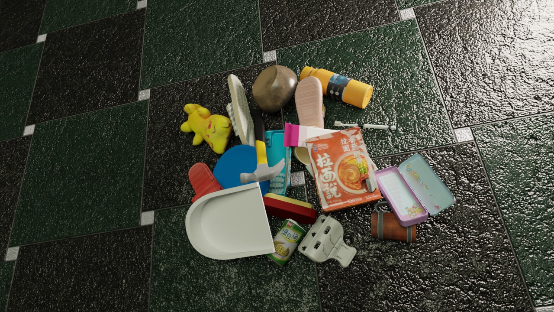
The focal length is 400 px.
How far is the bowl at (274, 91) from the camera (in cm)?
129.5
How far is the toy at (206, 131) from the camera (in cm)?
132.2
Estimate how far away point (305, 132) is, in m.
1.155
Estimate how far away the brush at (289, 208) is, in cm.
111.4
